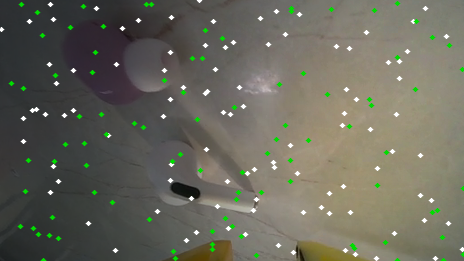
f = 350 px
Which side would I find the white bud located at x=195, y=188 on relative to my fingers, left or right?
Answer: Left.
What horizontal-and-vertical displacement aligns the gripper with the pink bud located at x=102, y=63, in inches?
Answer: 1.5 inches to the left / 2.0 inches up.
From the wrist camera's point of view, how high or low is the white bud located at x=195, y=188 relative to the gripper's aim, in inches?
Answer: 0.6 inches up.
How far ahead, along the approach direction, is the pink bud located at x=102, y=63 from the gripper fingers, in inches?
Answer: Approx. 0.4 inches.
